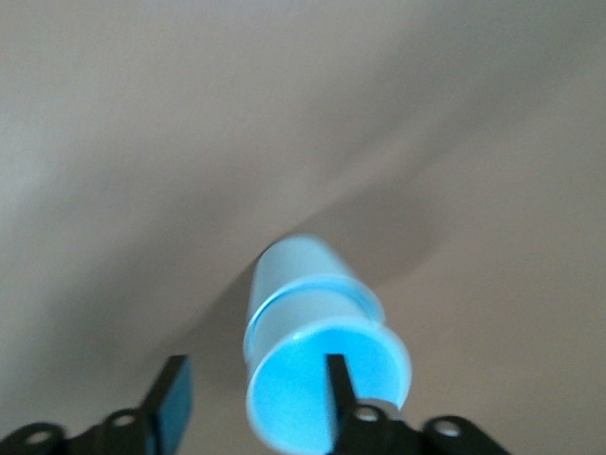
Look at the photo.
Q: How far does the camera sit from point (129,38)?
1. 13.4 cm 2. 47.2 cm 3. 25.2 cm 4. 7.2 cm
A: 3. 25.2 cm
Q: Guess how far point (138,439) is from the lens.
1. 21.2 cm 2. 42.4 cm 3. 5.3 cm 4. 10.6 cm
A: 4. 10.6 cm
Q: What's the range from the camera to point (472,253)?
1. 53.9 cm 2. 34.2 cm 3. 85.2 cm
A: 2. 34.2 cm
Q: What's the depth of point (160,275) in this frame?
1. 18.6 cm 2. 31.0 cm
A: 2. 31.0 cm
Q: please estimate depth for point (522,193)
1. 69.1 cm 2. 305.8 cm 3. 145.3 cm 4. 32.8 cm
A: 4. 32.8 cm
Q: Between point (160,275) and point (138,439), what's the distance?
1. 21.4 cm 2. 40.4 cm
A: 1. 21.4 cm
